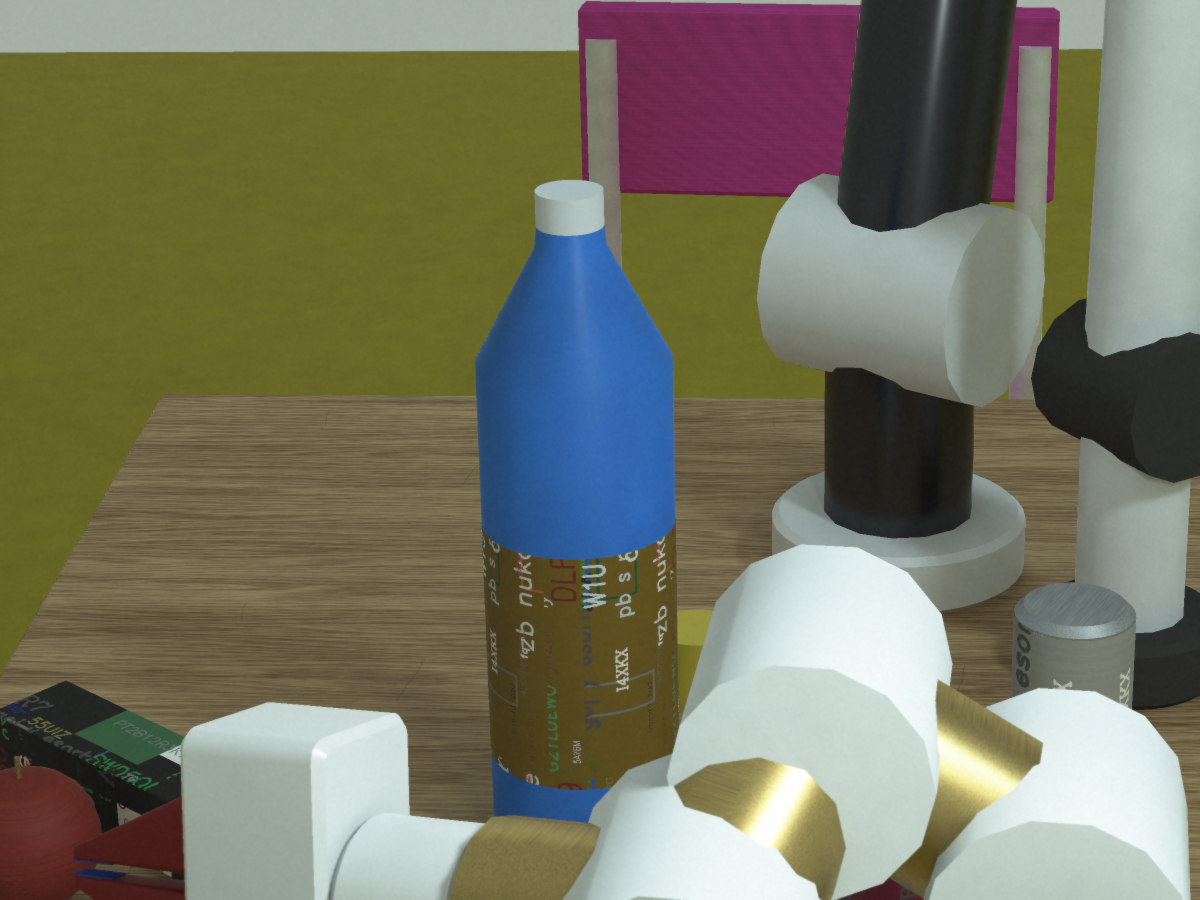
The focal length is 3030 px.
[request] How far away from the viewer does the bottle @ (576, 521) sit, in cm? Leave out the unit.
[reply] 133
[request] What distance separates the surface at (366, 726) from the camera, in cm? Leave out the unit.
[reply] 100
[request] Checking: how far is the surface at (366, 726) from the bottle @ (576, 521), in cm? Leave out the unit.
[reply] 33
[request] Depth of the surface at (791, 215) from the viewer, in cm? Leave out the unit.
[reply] 161
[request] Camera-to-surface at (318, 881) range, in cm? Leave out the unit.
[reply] 98
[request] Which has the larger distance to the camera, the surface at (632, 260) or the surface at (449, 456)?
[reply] surface at (632, 260)
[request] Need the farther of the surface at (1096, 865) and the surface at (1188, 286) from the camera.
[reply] surface at (1188, 286)
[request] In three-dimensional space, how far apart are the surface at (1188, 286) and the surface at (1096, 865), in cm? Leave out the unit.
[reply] 57
